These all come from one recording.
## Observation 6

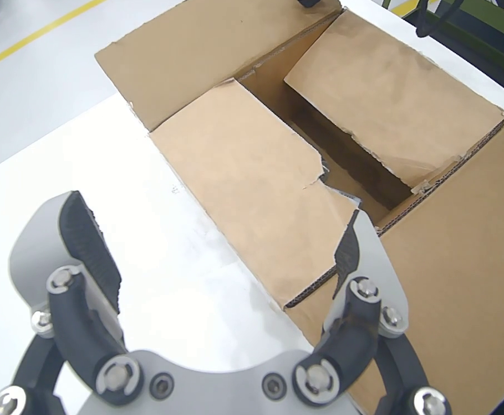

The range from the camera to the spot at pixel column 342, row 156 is 42.9 centimetres.
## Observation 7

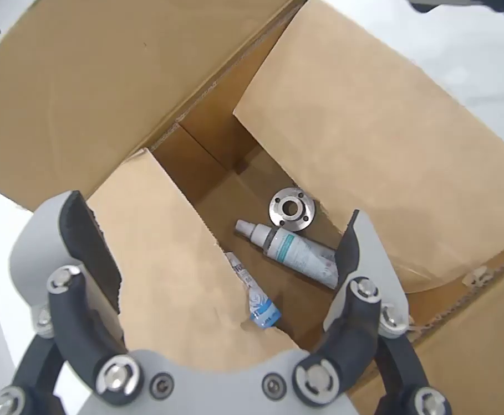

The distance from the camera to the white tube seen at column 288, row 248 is 30.7 centimetres.
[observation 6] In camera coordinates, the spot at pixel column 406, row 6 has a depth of 151.7 centimetres.
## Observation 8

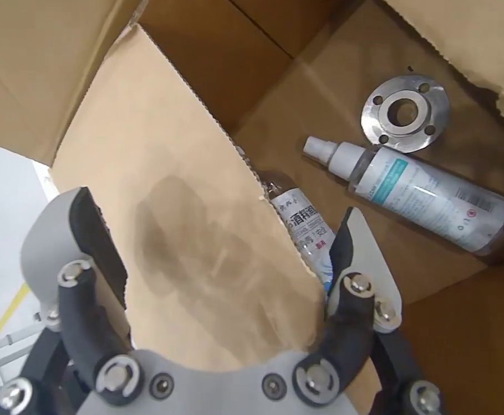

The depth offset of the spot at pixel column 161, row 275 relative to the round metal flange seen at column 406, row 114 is -7.6 centimetres.
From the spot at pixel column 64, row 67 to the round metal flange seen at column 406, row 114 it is 23.5 centimetres.
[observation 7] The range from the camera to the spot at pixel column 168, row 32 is 18.3 centimetres.
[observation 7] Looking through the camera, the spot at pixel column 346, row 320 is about 8.1 centimetres away.
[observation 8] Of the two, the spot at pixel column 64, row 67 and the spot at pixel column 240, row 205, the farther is the spot at pixel column 64, row 67.
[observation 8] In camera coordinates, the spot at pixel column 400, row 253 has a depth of 22.2 centimetres.
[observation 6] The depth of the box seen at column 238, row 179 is 26.2 centimetres.
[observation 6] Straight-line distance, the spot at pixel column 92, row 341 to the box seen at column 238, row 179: 21.1 centimetres.
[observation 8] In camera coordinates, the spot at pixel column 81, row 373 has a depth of 5.9 centimetres.
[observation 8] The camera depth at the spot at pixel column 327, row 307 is 9.5 centimetres.
